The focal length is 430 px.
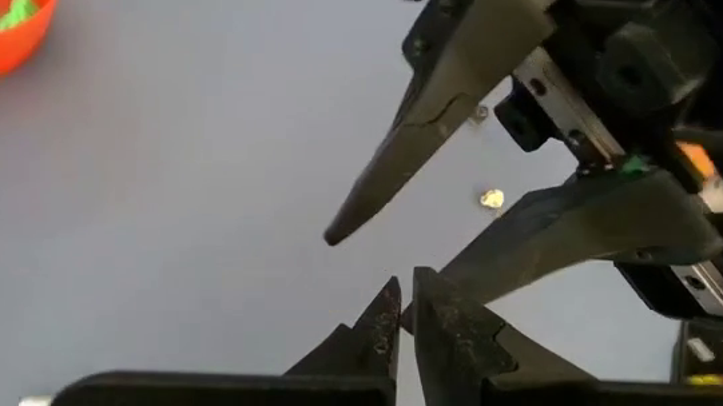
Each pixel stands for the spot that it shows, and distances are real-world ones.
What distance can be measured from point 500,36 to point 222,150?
0.202m

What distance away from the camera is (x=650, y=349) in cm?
45.5

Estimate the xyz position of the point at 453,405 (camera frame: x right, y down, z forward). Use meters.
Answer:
(0.015, 0.034, 0.071)

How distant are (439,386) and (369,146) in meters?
0.274

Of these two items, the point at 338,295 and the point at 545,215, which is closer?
the point at 545,215

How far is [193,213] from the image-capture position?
0.245 meters

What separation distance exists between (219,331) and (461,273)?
15.9 cm

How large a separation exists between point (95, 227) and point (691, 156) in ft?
0.804

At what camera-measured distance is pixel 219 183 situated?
26.0cm

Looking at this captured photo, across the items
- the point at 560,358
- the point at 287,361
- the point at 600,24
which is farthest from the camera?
the point at 287,361

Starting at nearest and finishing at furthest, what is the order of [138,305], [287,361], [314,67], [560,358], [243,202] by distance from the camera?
[560,358]
[138,305]
[287,361]
[243,202]
[314,67]

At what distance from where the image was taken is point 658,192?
0.365ft

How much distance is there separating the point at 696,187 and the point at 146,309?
0.228 meters

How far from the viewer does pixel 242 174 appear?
271mm

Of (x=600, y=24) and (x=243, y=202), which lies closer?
(x=600, y=24)

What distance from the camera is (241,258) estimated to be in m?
0.250

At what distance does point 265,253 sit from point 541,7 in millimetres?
201

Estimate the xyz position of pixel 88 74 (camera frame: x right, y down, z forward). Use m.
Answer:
(-0.155, -0.073, 0.242)

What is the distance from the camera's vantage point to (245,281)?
247 mm

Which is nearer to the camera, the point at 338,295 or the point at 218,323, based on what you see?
the point at 218,323

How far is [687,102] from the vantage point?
4.44 inches

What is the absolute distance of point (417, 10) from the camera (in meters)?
0.451

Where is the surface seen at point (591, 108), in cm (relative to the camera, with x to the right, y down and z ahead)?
(6.7, -2.7, 12.7)
